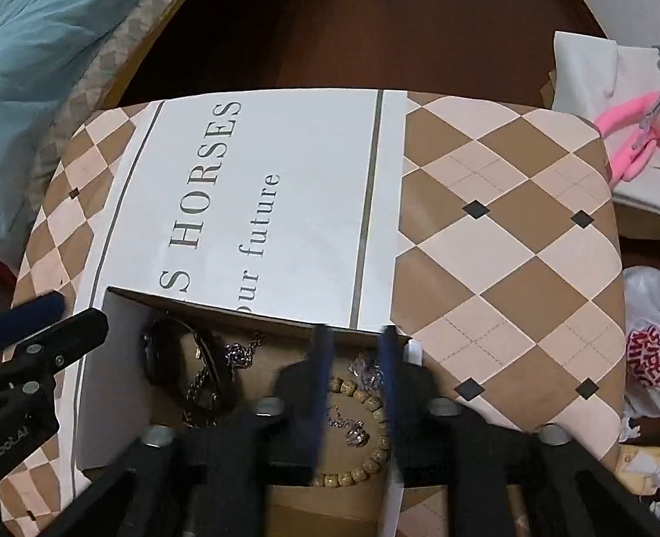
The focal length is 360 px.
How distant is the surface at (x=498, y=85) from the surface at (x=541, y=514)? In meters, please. ~1.004 meters
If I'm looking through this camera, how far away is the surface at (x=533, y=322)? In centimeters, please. ~20.8 centimeters
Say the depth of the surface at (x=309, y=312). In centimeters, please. ~23.7 centimeters
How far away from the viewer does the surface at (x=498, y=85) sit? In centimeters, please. ~80.0 centimeters
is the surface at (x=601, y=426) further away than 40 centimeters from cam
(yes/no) no
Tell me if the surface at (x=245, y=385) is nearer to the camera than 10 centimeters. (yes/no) no
